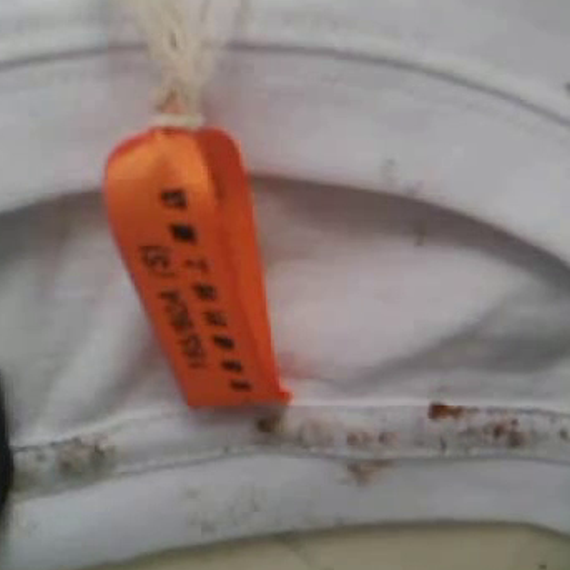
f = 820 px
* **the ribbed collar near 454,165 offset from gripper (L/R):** Right by 1.8 cm
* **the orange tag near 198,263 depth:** 10.1 cm
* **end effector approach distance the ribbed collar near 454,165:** 1.3 cm
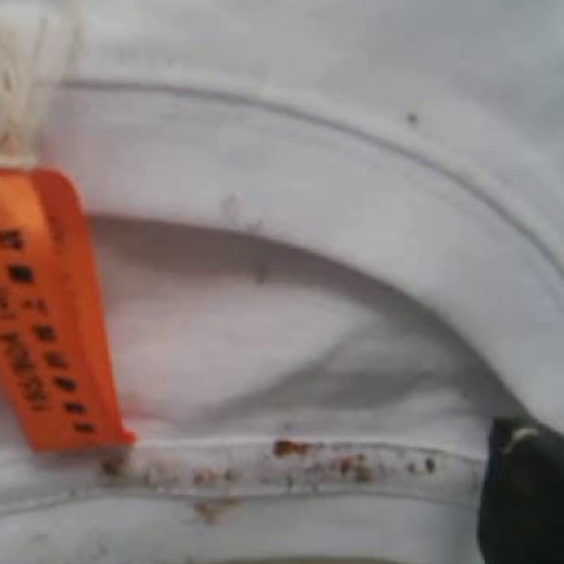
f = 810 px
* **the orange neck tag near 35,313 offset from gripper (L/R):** Left by 1.8 cm
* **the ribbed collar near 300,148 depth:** 11.5 cm
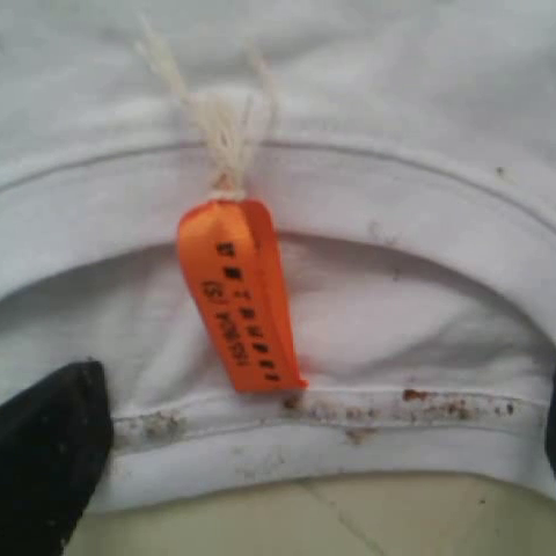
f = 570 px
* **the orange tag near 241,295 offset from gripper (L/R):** Left by 1.7 cm
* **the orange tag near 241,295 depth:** 10.2 cm
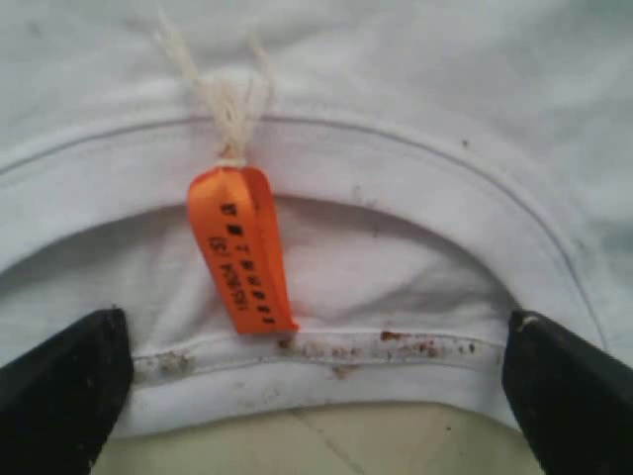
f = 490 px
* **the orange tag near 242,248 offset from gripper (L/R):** Left by 1.7 cm
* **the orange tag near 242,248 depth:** 10.1 cm
